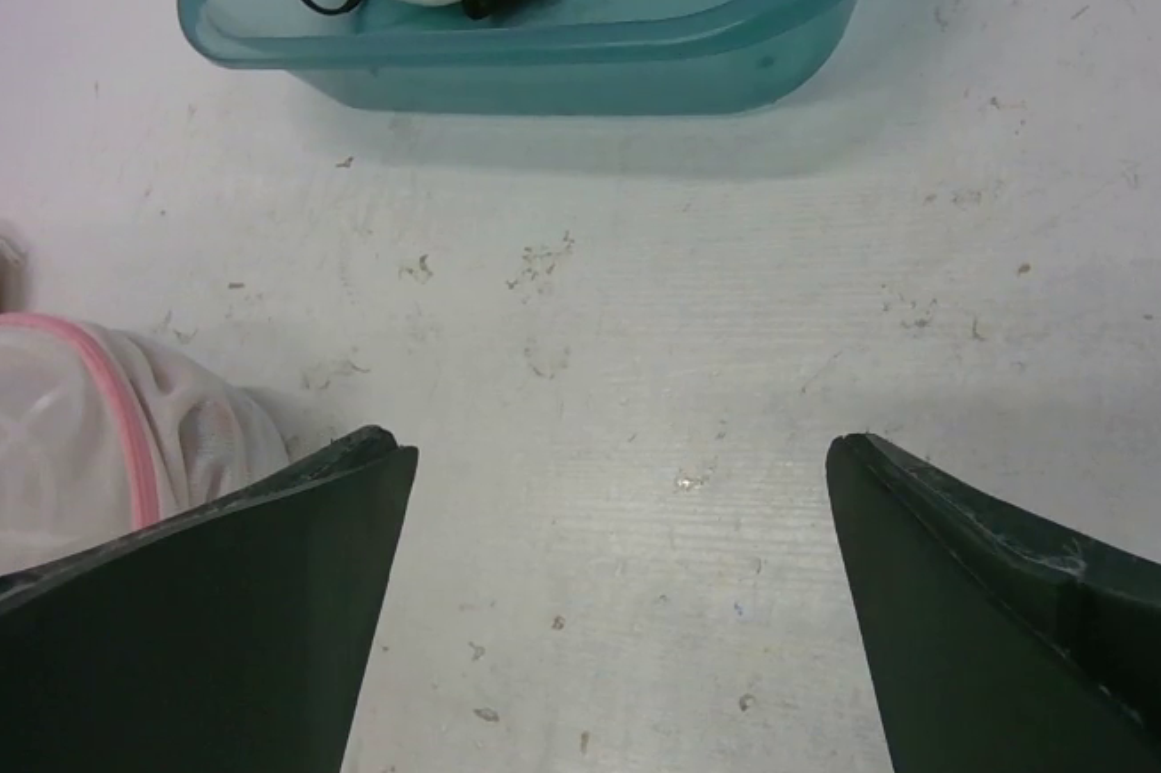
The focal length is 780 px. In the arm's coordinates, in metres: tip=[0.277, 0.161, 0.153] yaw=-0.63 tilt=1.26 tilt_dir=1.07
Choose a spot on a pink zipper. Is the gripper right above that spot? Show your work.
Pink zipper: pixel (63, 329)
Spot straight below the gripper: (773, 540)
Error right in the image: about -0.255 m
Error up in the image: about 0.079 m
Image right, in the arm's axes = (cos(yaw), sin(yaw)) = (cos(-0.63), sin(-0.63)) = (0.808, -0.589)
Image up, in the arm's axes = (-sin(yaw), cos(yaw)) = (0.589, 0.808)
Move = error right * image right + error up * image up = -0.255 * (0.808, -0.589) + 0.079 * (0.589, 0.808) = (-0.160, 0.214) m
New position = tip + move = (0.277, 0.161) + (-0.160, 0.214) = (0.117, 0.375) m
Distance to move = sqrt((-0.160)^2 + 0.214^2) = 0.267 m
Lined up (within 0.02 m)? 0.267 >= 0.02, so no
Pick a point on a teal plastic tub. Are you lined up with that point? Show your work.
Teal plastic tub: pixel (685, 22)
Spot straight below the gripper: (773, 540)
Error right in the image: about -0.003 m
Error up in the image: about 0.166 m
Image right, in the arm's axes = (cos(yaw), sin(yaw)) = (cos(-0.63), sin(-0.63)) = (0.808, -0.589)
Image up, in the arm's axes = (-sin(yaw), cos(yaw)) = (0.589, 0.808)
Move = error right * image right + error up * image up = -0.003 * (0.808, -0.589) + 0.166 * (0.589, 0.808) = (0.095, 0.136) m
New position = tip + move = (0.277, 0.161) + (0.095, 0.136) = (0.372, 0.297) m
Distance to move = sqrt(0.095^2 + 0.136^2) = 0.166 m
Lined up (within 0.02 m)? 0.166 >= 0.02, so no
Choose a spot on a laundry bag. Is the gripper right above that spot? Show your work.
Laundry bag: pixel (63, 436)
Spot straight below the gripper: (773, 540)
Error right in the image: about -0.242 m
Error up in the image: about 0.035 m
Image right, in the arm's axes = (cos(yaw), sin(yaw)) = (cos(-0.63), sin(-0.63)) = (0.808, -0.589)
Image up, in the arm's axes = (-sin(yaw), cos(yaw)) = (0.589, 0.808)
Move = error right * image right + error up * image up = -0.242 * (0.808, -0.589) + 0.035 * (0.589, 0.808) = (-0.175, 0.171) m
New position = tip + move = (0.277, 0.161) + (-0.175, 0.171) = (0.102, 0.332) m
Distance to move = sqrt((-0.175)^2 + 0.171^2) = 0.245 m
Lined up (within 0.02 m)? 0.245 >= 0.02, so no
